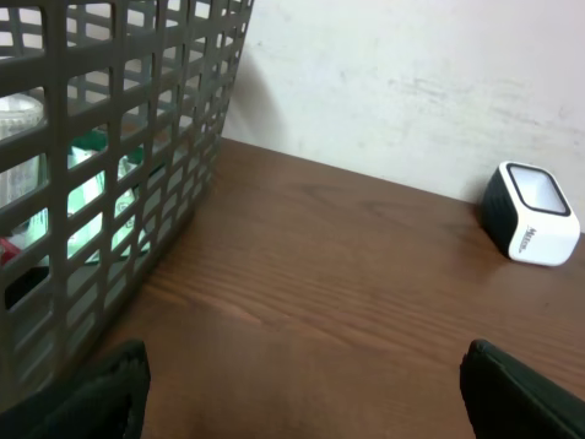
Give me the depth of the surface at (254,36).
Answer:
548 mm
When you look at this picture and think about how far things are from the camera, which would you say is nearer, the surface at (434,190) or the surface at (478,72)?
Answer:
the surface at (478,72)
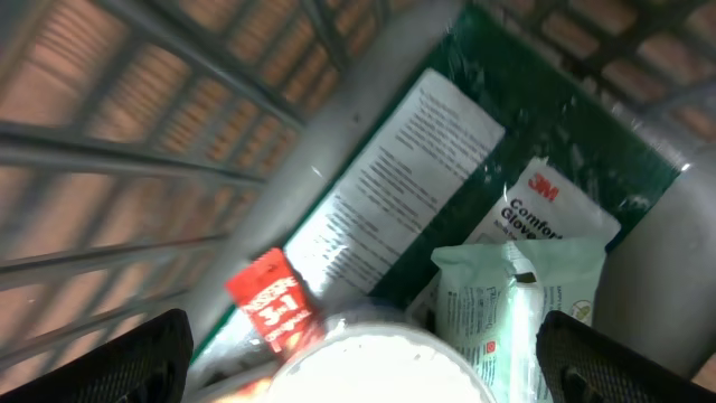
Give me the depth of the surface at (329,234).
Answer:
192 mm
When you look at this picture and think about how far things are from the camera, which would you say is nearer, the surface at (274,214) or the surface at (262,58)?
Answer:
the surface at (262,58)
